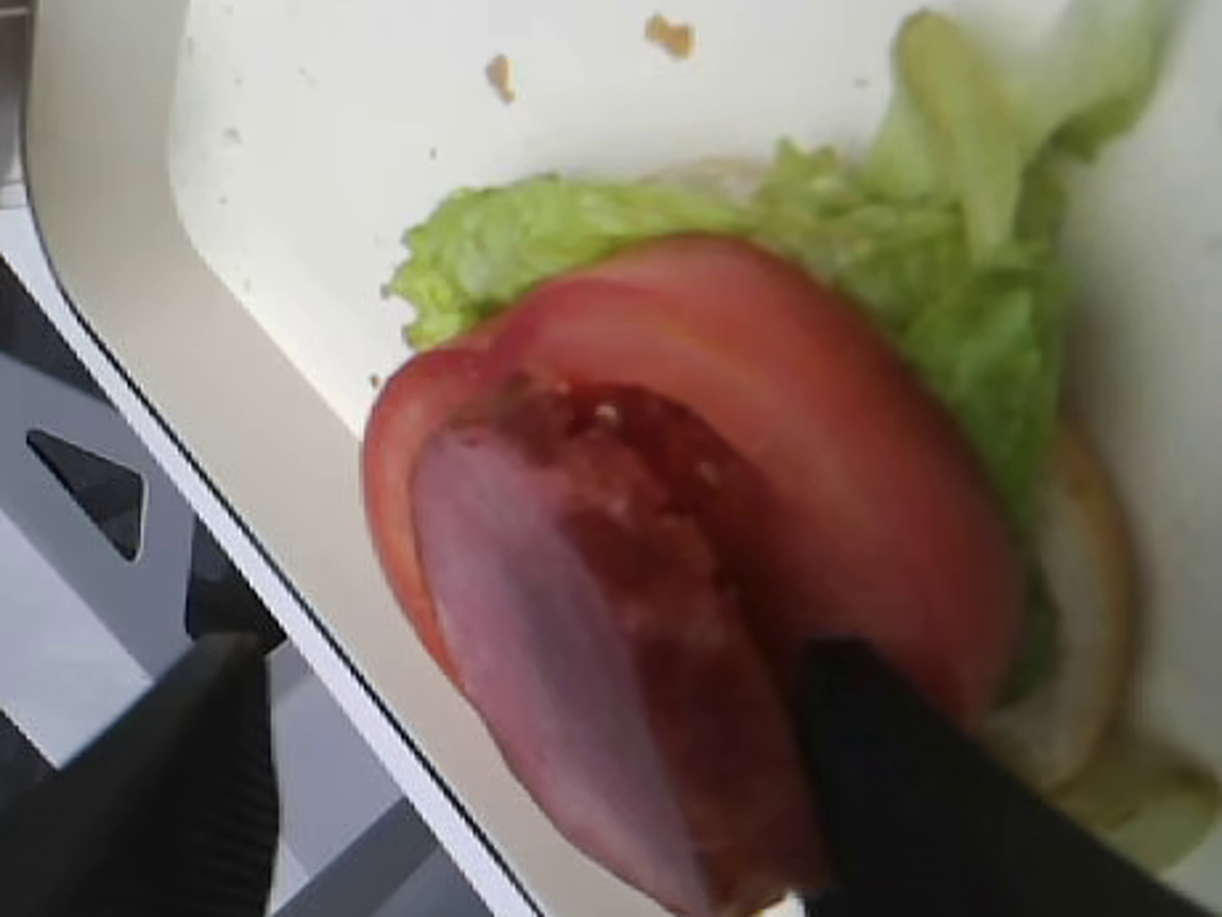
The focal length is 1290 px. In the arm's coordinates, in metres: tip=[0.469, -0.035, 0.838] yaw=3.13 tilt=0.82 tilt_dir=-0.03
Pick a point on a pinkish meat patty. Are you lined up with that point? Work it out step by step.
Pinkish meat patty: at (614, 633)
Spot straight below the gripper: (574, 717)
Gap right in the image ≈ 0.008 m
Gap up in the image ≈ 0.014 m
Image right, in the arm's axes = (cos(yaw), sin(yaw)) = (cos(3.13), sin(3.13)) = (-1.000, 0.012)
Image up, in the arm's axes = (-sin(yaw), cos(yaw)) = (-0.012, -1.000)
Move = gap right × image right + gap up × image up = 0.008 × (-1.000, 0.012) + 0.014 × (-0.012, -1.000) = (-0.008, -0.014) m
Goal = tip + move = (0.469, -0.035) + (-0.008, -0.014) = (0.461, -0.049) m
Distance to move = √((-0.008)² + (-0.014)²) = 0.016 m
Lined up (within 0.02 m)? 0.016 < 0.02, so yes
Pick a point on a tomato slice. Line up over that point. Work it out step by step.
Tomato slice: at (851, 447)
Spot straight below the gripper: (574, 717)
Gap right in the image ≈ 0.016 m
Gap up in the image ≈ 0.027 m
Image right, in the arm's axes = (cos(yaw), sin(yaw)) = (cos(3.13), sin(3.13)) = (-1.000, 0.012)
Image up, in the arm's axes = (-sin(yaw), cos(yaw)) = (-0.012, -1.000)
Move = gap right × image right + gap up × image up = 0.016 × (-1.000, 0.012) + 0.027 × (-0.012, -1.000) = (-0.016, -0.027) m
Goal = tip + move = (0.469, -0.035) + (-0.016, -0.027) = (0.453, -0.062) m
Distance to move = √((-0.016)² + (-0.027)²) = 0.031 m
Already lined up (within 0.02 m)? 0.031 ≥ 0.02, so no
